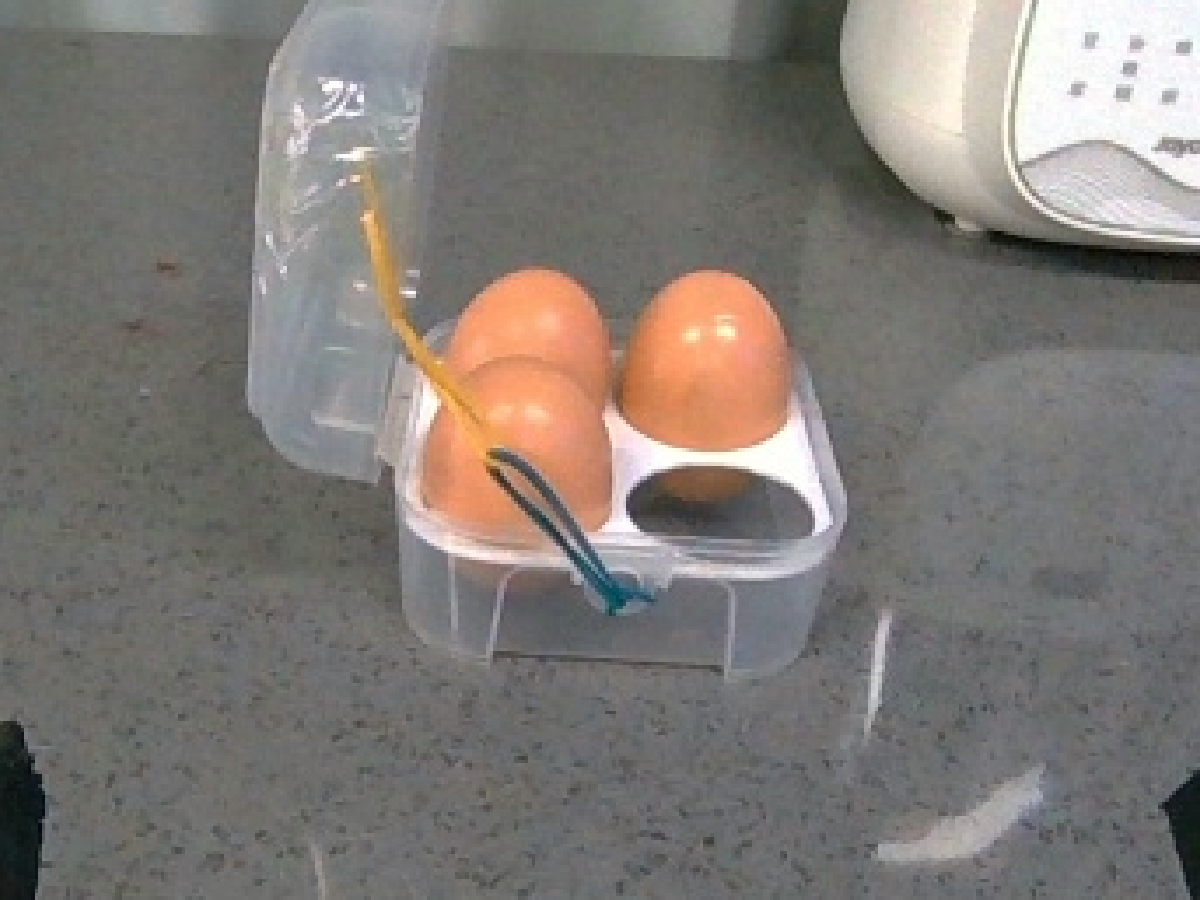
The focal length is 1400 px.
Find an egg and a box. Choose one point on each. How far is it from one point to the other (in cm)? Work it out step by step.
Egg: at (537, 313), depth ≈ 32.9 cm
Box: at (732, 569), depth ≈ 29.1 cm
Offset across the image ≈ 7.0 cm
Depth offset = 32.9 - 29.1 = 3.8 cm
Total distance = √(offset across the image² + depth offset²) = √(7.0² + 3.8²) = 8.0 cm
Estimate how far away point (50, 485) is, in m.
0.363
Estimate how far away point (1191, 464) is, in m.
0.400
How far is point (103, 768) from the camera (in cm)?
27.9
